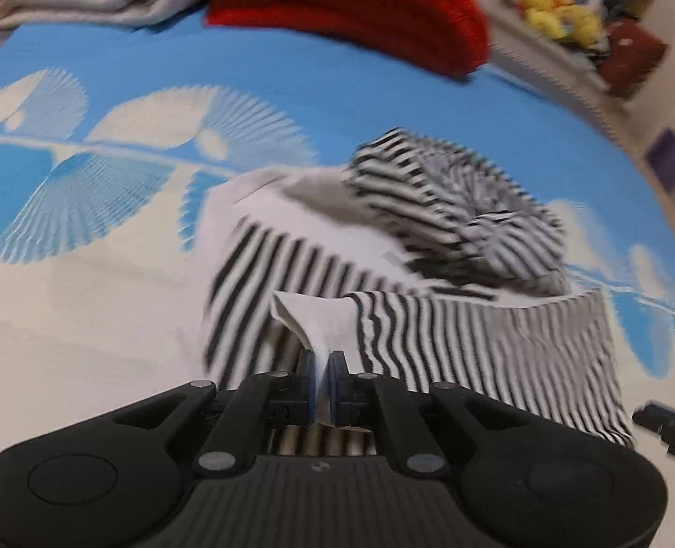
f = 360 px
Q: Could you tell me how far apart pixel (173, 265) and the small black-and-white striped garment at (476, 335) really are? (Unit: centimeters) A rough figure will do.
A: approximately 29 cm
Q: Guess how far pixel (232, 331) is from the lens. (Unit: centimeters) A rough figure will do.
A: approximately 25 cm
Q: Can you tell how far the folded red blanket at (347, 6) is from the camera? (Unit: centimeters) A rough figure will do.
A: approximately 52 cm
